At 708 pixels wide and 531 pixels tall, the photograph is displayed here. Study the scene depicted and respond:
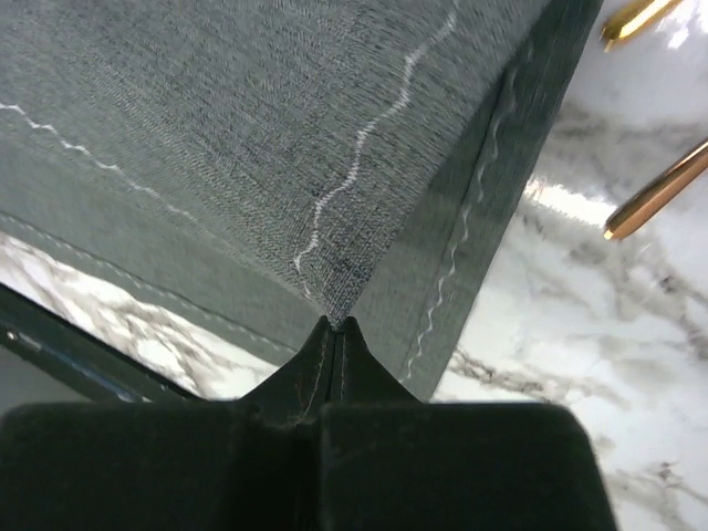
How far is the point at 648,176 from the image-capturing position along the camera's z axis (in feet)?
0.589

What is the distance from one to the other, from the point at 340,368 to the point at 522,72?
0.492 feet

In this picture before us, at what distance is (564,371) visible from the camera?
246 millimetres

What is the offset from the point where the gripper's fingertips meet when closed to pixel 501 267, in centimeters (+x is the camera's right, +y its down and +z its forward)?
(8.2, -2.0, 7.9)

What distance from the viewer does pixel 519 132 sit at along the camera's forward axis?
19.0cm

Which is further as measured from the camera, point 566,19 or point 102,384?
point 102,384

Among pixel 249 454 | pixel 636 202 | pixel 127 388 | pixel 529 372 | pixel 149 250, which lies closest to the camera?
pixel 249 454

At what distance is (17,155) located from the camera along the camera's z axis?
0.343 m

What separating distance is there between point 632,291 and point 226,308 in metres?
0.270

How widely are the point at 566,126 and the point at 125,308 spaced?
386 mm

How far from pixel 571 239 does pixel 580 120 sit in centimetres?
5.6

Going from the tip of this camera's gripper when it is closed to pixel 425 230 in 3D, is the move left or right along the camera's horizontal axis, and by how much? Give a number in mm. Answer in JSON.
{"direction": "right", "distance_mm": 43}

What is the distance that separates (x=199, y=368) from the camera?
15.92 inches

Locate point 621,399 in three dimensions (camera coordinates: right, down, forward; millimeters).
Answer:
(148, 74, 241)

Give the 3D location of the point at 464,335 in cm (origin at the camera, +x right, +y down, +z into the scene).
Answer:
(6.4, 4.1, 26.2)

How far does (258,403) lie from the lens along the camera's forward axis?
3.00 inches

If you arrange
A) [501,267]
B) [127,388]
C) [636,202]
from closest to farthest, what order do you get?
[636,202], [501,267], [127,388]

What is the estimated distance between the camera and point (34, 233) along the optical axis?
1.296ft

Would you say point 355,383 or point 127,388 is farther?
point 127,388

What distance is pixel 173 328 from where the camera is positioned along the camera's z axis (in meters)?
0.385

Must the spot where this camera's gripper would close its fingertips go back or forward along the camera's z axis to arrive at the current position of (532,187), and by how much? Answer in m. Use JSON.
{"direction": "forward", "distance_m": 0.052}

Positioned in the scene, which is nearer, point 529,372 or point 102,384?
point 529,372

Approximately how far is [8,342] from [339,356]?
636 millimetres

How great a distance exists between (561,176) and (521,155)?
2.0 cm

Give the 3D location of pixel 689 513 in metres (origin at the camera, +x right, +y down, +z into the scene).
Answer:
(0.205, 0.151, 0.265)

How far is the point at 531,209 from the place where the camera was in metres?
0.206

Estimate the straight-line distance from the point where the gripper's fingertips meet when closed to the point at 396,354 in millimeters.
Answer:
150
